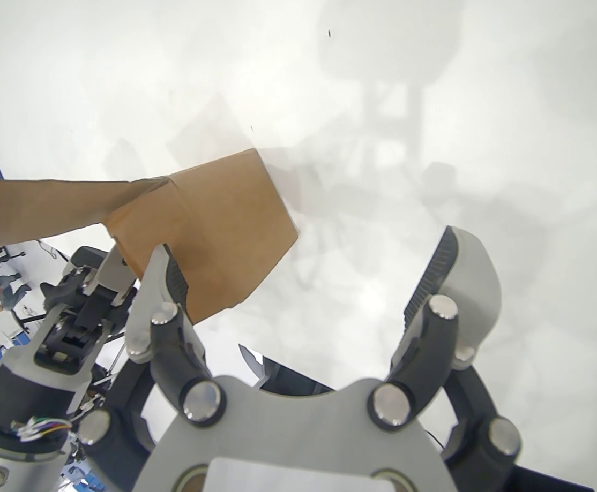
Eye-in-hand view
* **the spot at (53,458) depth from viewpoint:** 5.3 inches
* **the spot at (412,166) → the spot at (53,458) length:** 10.6 inches
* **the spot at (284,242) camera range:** 7.3 inches
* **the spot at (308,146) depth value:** 6.3 inches
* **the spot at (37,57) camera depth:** 8.7 inches
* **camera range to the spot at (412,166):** 5.6 inches
